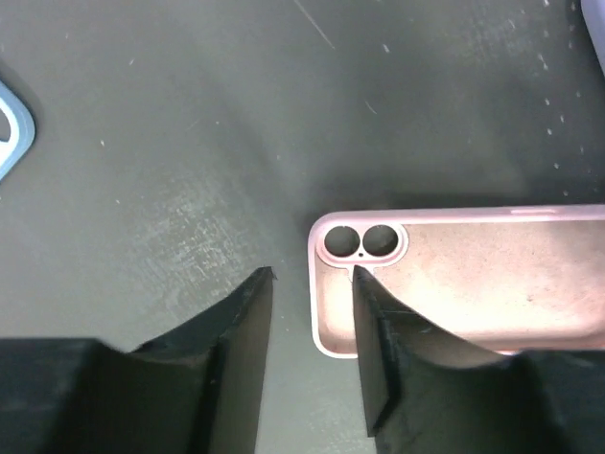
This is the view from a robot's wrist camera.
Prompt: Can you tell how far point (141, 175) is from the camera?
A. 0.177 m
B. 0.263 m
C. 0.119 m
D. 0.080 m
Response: A

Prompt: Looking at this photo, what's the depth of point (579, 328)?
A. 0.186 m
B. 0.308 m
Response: A

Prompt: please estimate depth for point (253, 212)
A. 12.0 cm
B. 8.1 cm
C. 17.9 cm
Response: C

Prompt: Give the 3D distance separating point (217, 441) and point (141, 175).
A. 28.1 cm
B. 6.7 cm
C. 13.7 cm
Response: C

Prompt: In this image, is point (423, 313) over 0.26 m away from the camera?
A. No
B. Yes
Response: A

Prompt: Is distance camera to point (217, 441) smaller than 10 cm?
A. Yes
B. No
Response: A

